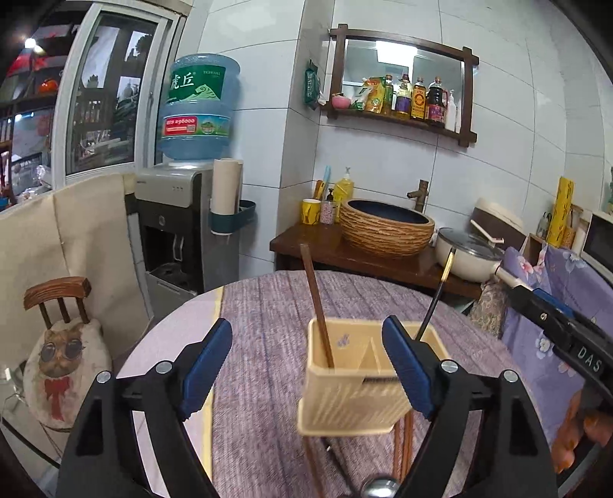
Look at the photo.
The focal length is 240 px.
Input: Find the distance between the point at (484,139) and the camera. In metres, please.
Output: It's roughly 0.809 m from the lens.
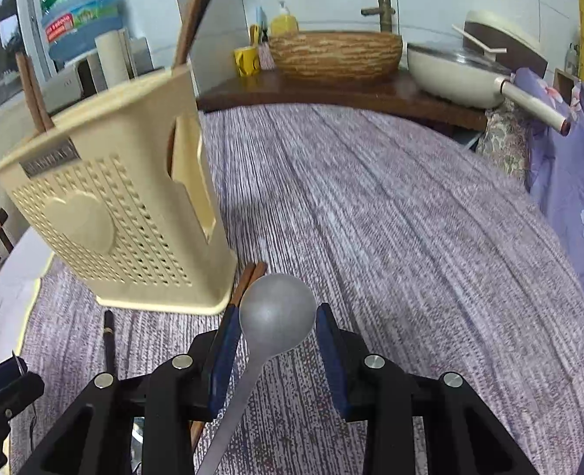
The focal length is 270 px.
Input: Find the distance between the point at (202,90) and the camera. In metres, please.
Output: It's roughly 0.730 m from the lens.
